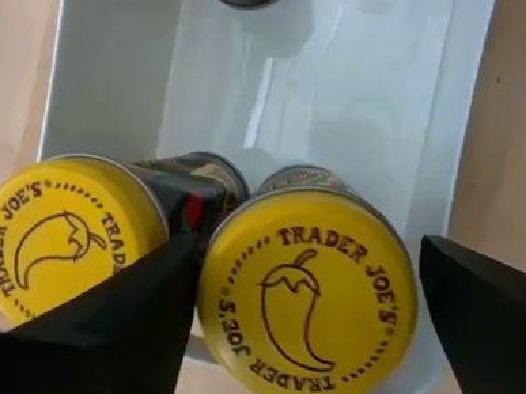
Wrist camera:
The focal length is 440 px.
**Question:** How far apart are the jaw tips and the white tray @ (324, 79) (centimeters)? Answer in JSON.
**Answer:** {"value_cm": 11.4}

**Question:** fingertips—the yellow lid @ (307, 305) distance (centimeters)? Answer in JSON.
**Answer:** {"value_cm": 2.1}

